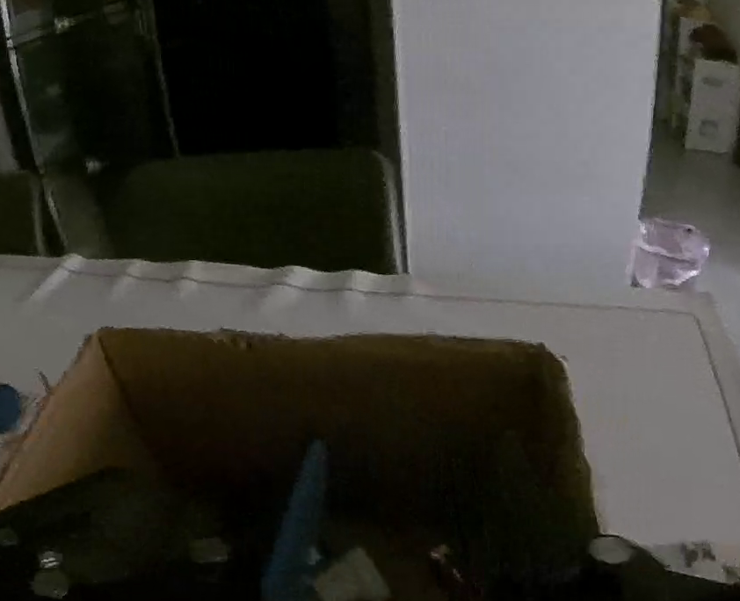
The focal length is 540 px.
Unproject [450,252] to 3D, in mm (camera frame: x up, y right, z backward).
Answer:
(126, 211, -1411)

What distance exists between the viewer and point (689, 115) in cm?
272.0

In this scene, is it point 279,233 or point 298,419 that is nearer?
point 298,419

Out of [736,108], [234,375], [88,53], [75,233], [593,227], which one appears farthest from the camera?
[736,108]

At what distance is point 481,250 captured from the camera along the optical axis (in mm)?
1387

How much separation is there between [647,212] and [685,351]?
2.072 metres

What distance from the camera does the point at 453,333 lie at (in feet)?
1.568

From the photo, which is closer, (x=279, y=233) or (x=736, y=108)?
(x=279, y=233)

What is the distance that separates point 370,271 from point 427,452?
0.353 metres

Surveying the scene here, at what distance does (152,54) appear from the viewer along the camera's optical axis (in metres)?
1.374

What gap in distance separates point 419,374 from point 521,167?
110.5 centimetres

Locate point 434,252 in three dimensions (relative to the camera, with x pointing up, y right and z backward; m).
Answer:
(0.126, 0.170, -1.420)

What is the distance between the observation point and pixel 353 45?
125.1 centimetres

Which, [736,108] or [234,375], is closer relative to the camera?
[234,375]

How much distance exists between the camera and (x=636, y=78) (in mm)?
1038

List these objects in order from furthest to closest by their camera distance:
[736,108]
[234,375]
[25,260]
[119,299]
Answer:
[736,108]
[25,260]
[119,299]
[234,375]

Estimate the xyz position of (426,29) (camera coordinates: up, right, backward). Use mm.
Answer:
(599, 117, -1088)

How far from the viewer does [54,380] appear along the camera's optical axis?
1.536ft

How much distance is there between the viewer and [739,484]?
298mm

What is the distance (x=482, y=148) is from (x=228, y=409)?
109.4 cm

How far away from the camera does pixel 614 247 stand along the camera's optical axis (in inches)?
50.97

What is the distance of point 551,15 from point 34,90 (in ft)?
5.469

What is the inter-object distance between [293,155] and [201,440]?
40.6 cm
